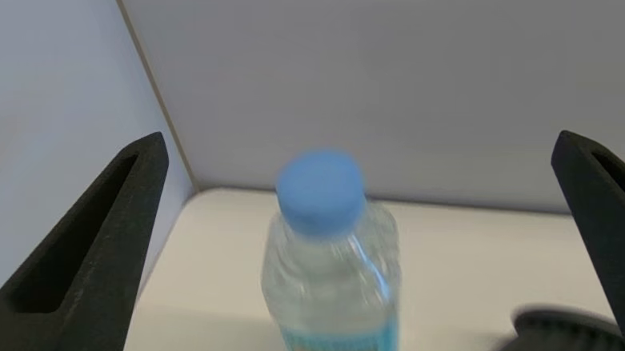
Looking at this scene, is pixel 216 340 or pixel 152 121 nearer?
pixel 216 340

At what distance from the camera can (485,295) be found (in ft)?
1.125

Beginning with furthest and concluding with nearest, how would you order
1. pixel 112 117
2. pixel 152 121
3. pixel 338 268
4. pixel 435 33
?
1. pixel 152 121
2. pixel 112 117
3. pixel 435 33
4. pixel 338 268

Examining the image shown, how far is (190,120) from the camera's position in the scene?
1.289 feet

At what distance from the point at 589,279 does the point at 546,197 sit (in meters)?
0.065

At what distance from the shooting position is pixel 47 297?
81 millimetres

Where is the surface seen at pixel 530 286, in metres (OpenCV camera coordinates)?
(0.147, 0.075, 0.344)

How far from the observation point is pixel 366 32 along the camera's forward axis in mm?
309

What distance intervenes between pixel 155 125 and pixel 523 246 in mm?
283

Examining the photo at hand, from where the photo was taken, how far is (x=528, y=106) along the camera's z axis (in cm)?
32.4

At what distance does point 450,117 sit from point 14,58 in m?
0.256

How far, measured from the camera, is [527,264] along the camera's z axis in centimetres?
35.6

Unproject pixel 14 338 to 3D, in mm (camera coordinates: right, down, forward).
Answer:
(-39, 22, 69)

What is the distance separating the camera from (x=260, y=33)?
1.066 ft

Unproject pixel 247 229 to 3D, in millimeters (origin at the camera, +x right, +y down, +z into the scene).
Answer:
(-50, 43, 407)

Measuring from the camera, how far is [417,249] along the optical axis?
375 mm

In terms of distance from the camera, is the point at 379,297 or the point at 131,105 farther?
the point at 131,105

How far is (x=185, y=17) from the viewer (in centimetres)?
32.8

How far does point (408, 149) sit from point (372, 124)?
33mm

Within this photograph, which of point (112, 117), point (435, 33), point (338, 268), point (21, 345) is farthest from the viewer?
point (112, 117)

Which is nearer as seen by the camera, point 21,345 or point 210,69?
point 21,345

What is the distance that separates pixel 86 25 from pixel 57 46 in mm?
29

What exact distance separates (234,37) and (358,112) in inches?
3.81
